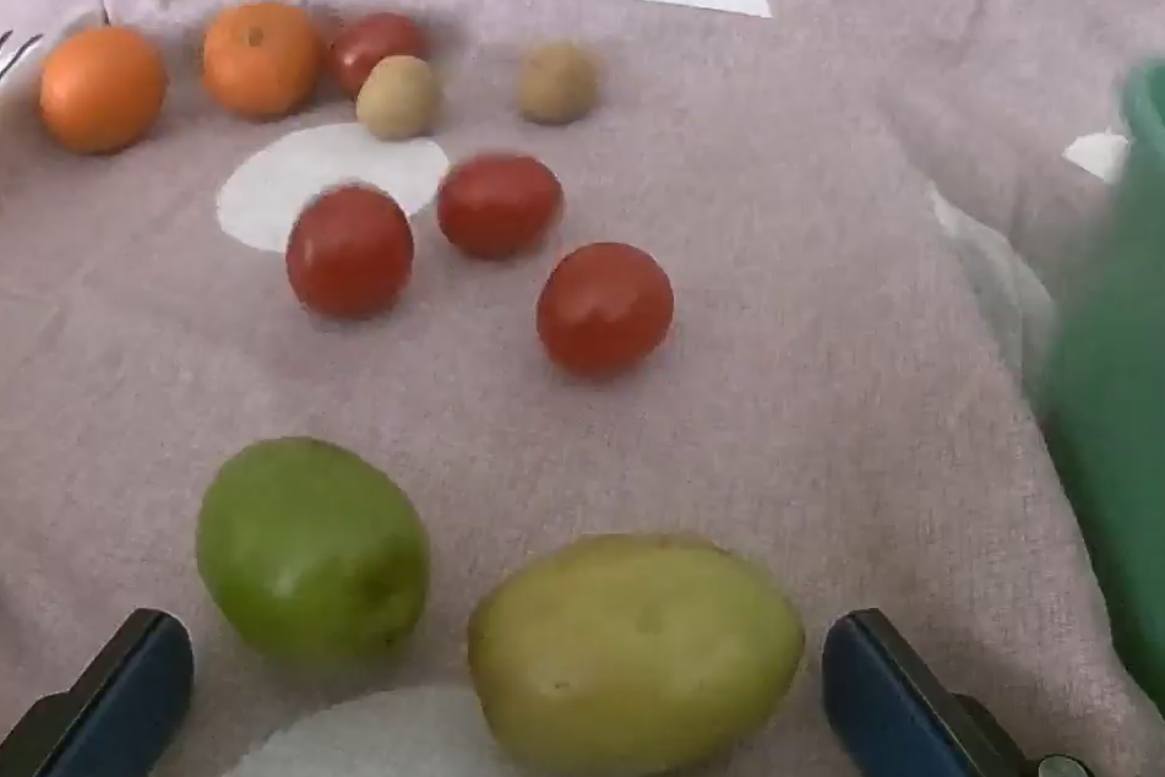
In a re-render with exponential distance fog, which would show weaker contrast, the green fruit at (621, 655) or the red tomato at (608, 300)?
the red tomato

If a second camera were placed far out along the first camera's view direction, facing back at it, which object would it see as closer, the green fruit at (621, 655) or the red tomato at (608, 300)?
the red tomato

